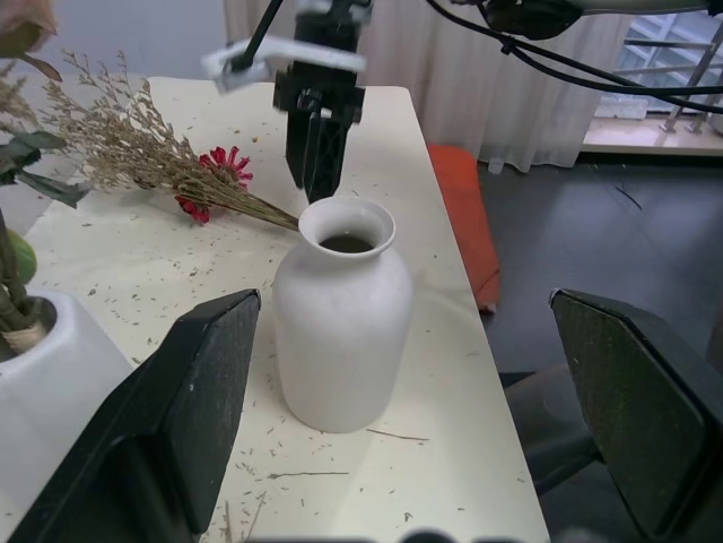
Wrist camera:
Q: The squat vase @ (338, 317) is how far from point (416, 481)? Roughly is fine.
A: 5in
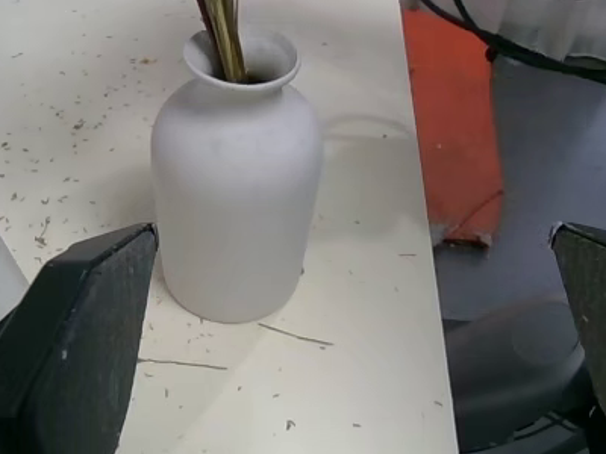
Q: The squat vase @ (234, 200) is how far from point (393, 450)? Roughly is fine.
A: 5in
